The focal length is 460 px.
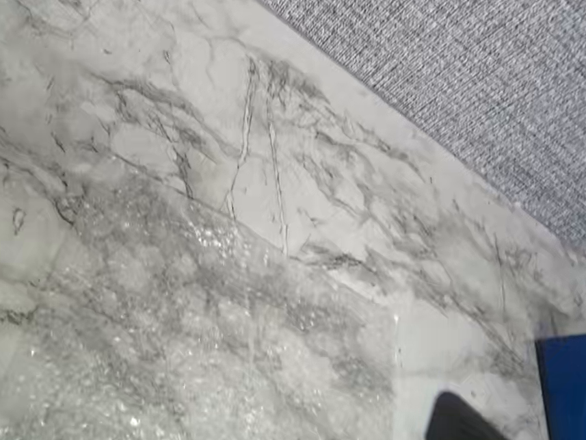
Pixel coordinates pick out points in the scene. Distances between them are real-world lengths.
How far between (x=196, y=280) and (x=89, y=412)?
11.0cm

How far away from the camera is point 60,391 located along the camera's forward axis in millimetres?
259

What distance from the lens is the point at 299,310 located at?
15.64 inches

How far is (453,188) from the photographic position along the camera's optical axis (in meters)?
0.615

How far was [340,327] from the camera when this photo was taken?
422 millimetres

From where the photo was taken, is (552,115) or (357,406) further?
(552,115)

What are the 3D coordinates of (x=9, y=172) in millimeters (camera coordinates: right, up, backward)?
(-184, 27, -267)

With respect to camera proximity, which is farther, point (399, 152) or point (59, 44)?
point (399, 152)

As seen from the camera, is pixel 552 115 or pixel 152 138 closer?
pixel 152 138

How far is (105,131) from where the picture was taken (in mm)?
322

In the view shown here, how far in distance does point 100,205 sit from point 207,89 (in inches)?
5.99

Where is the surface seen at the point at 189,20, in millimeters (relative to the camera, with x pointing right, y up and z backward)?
(-97, 178, -412)

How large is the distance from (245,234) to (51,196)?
0.518 feet

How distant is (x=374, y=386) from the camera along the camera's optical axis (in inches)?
16.87

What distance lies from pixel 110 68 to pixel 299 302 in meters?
0.237

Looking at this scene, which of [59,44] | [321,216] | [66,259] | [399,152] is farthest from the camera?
[399,152]

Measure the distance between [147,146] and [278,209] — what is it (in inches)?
5.11

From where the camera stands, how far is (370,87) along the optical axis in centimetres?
60.4

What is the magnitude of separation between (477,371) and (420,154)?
0.730 ft

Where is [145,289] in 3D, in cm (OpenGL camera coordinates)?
(-10.2, -4.5, -31.2)

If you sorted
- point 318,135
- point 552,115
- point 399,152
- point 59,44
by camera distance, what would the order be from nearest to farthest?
point 59,44
point 318,135
point 399,152
point 552,115

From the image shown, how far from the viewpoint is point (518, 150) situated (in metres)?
0.662

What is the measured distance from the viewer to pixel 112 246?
0.303 meters
